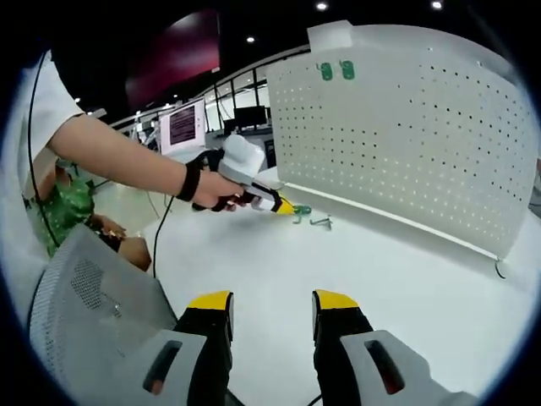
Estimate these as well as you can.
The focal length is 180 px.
### Q: distance between pixel (143, 94) and pixel (363, 112)? Report lengths in m. Round it.
0.88

### Which is at a greater distance from the camera, pixel (363, 112) or pixel (148, 95)?
pixel (148, 95)

### depth from camera for pixel (308, 160)
Report lengths in m. Round it.
0.45

### Would you say pixel (226, 231) lies more than 0.23 m from where the camera is? Write 1 for yes and 0 for no.
1

### So how far away from us is pixel (143, 94) in this picture? Report lengths in m. Round it.
0.52

### Of the two, pixel (244, 178) and pixel (268, 74), which is closest to the camera?
pixel (244, 178)

### Measure how far pixel (244, 178) and pixel (148, 95) are from each other. Report lengths in m. Round it.
0.72

